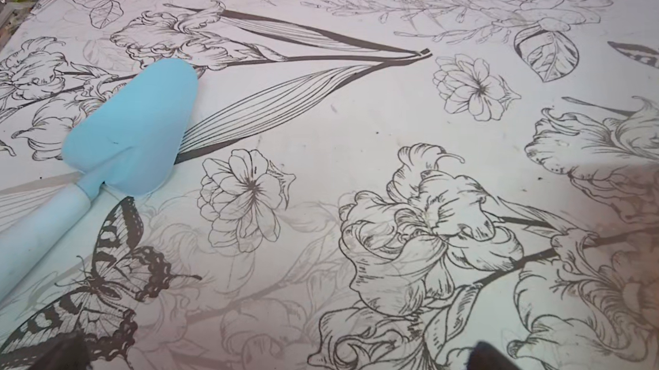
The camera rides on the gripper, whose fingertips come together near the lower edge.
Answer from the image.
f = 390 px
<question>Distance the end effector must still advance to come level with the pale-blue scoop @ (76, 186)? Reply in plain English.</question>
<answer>Counting only the direction the gripper points, the pale-blue scoop @ (76, 186) is ahead of the jaw tips by 11.2 centimeters.</answer>
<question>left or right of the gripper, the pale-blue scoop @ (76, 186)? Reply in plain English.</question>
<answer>In this image, the pale-blue scoop @ (76, 186) sits on the gripper's left.</answer>
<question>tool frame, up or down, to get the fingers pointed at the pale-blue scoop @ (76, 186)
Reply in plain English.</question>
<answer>In gripper coordinates, pointing straight at the pale-blue scoop @ (76, 186) requires the gripper to move down.</answer>
